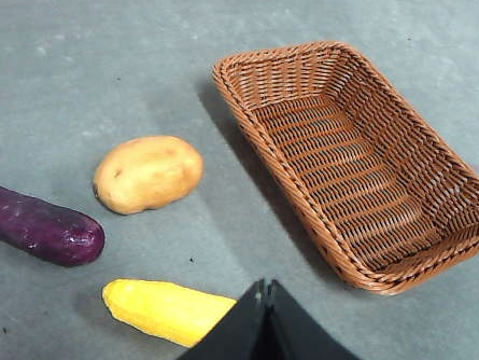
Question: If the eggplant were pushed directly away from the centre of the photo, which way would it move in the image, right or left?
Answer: left

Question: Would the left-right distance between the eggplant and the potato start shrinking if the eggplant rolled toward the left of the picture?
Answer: no

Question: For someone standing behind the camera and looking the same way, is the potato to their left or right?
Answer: left

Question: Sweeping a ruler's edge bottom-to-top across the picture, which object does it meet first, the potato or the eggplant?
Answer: the eggplant

